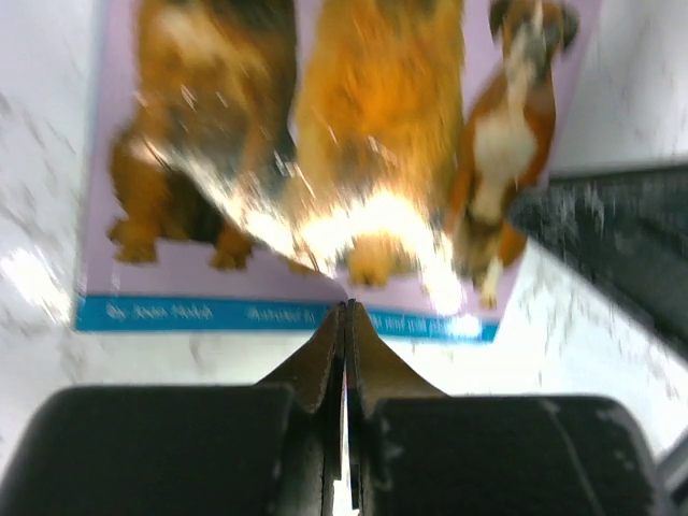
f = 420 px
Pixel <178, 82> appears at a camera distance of 0.11 meters.
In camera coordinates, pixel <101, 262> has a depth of 0.12 meters.
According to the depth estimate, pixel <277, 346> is 0.15 meters from the camera.
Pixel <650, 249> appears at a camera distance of 0.12 meters.
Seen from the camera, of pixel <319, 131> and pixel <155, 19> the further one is pixel <319, 131>.
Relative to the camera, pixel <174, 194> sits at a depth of 0.12 meters.
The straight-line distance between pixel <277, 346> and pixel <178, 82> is 0.09 meters.
